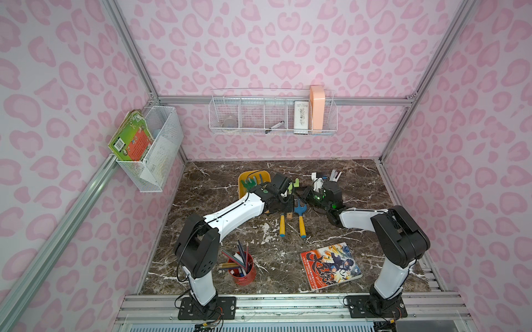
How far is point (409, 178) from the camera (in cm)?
105.8
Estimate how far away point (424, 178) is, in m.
0.958
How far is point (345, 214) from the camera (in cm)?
69.1
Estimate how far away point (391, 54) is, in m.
0.849
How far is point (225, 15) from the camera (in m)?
0.750
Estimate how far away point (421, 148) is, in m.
0.971
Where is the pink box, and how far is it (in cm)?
(317, 92), 83.8 cm
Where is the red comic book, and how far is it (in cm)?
(329, 265), 82.8 cm
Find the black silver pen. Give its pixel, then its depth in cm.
(267, 131), 92.6 cm
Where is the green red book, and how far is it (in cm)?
(130, 141), 72.5 cm
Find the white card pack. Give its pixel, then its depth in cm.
(301, 108), 93.8 cm
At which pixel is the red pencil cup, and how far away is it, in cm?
(241, 267), 79.3 cm
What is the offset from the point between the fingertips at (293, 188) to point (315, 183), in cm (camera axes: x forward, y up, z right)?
-5.7, 2.4, 8.7
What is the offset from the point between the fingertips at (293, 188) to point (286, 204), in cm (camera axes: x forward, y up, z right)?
-13.9, -5.3, -3.7
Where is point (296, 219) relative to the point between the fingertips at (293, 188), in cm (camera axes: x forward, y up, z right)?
6.2, -14.8, 2.2
